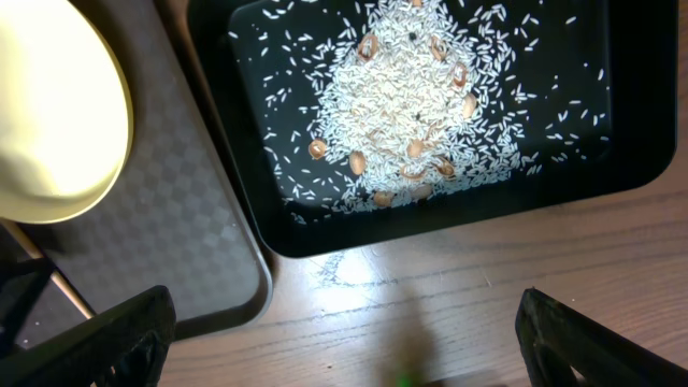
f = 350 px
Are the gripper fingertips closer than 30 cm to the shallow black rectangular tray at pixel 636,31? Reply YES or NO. YES.
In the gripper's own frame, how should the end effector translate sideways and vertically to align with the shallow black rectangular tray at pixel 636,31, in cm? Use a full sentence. To center the shallow black rectangular tray at pixel 636,31 on the tool axis, the gripper moves 18.2 cm right and 7.2 cm up.
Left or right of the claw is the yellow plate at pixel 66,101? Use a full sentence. The side of the gripper that the yellow plate at pixel 66,101 is on is the left.
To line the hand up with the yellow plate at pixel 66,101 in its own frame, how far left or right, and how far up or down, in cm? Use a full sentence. Aligning the claw with the yellow plate at pixel 66,101 in the end effector's frame takes 21.2 cm left and 2.4 cm up.
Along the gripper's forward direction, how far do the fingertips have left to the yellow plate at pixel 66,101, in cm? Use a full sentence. The axial distance from the jaws to the yellow plate at pixel 66,101 is 19.7 cm.
